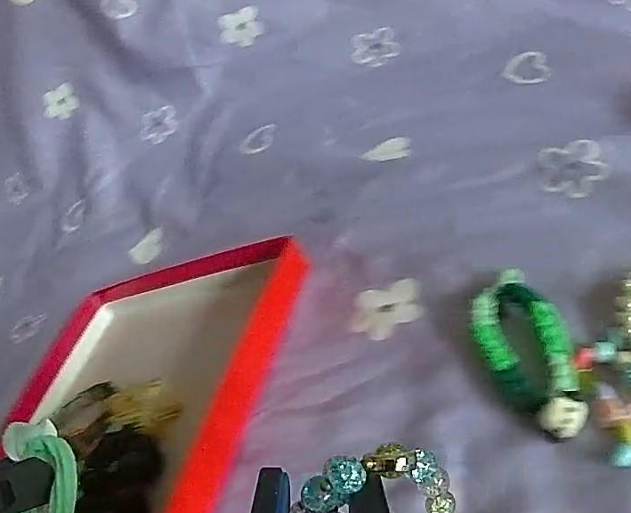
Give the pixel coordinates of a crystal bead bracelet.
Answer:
[346, 474]

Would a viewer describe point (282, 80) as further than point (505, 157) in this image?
Yes

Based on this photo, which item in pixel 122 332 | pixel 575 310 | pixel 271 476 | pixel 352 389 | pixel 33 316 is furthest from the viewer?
pixel 33 316

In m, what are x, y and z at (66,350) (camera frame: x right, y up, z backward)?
(-0.204, -0.071, -0.410)

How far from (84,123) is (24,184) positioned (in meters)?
0.130

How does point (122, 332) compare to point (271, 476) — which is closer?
point (271, 476)

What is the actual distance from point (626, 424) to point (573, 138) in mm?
209

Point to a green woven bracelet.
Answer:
(519,354)

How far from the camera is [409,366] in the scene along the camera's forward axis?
0.858ft

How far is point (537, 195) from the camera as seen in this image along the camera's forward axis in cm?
30.5

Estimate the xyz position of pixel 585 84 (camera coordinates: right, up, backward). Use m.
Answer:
(0.204, 0.139, -0.373)

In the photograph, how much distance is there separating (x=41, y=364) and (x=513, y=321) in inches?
14.98

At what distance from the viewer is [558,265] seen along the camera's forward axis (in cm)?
26.4

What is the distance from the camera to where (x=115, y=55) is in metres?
0.557

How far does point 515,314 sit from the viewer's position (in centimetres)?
25.2

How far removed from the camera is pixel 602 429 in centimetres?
19.4

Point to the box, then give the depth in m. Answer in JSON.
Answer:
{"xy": [252, 373], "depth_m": 0.283}

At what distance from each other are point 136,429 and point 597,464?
0.240m

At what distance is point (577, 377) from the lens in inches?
8.35

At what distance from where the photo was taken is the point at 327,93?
49.5cm
